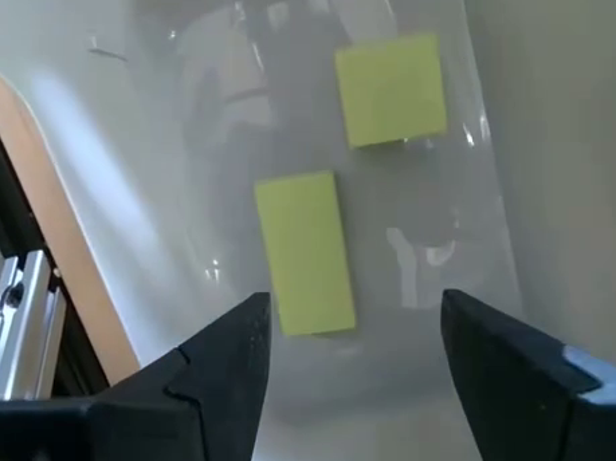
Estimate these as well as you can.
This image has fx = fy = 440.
Operator: How about the yellow-green block at x=298, y=199, does it exceed 7 cm across? Answer yes or no.
Robot: No
Operator: What is the longest dimension of the yellow-green block at x=298, y=199?
Robot: About 6.4 cm
Operator: Compute the depth of the yellow-green block at x=298, y=199 in camera coordinates.
Robot: About 16.5 cm
